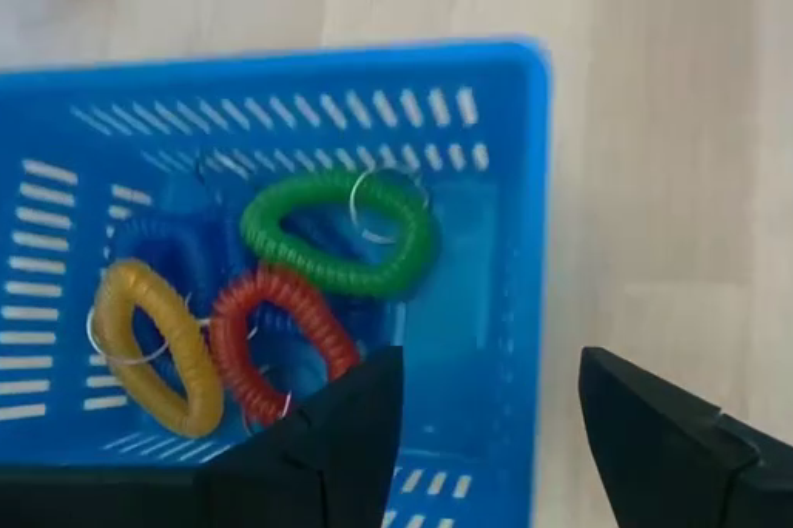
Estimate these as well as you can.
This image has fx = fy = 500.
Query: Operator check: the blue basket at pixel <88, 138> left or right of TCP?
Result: left
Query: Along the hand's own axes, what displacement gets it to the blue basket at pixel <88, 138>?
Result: left: 11.9 centimeters / up: 4.5 centimeters / forward: 5.9 centimeters
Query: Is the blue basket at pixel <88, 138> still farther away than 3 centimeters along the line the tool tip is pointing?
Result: yep
